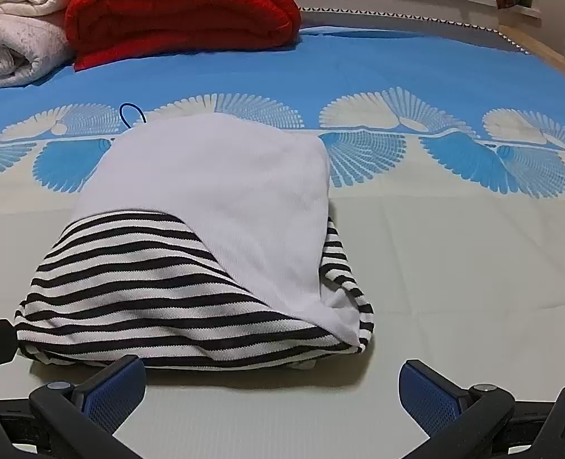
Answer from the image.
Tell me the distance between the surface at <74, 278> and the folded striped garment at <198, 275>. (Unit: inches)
about 4.2in
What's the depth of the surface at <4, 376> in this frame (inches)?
about 11.6in
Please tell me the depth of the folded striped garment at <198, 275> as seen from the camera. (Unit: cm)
about 29.4cm
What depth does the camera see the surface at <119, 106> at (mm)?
about 722mm
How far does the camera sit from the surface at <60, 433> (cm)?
about 6.2cm
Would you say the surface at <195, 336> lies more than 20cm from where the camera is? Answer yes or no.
yes
